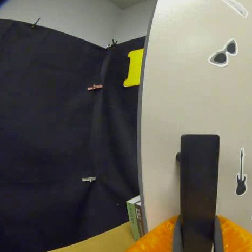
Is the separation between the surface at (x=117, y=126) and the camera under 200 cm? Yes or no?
yes

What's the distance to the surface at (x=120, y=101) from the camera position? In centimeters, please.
about 83.4 cm

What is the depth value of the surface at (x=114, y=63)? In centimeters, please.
about 90.0 cm

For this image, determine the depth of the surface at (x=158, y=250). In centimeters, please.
about 7.9 cm

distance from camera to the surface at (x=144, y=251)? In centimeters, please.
about 7.9 cm

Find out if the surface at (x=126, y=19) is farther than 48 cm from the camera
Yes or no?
yes

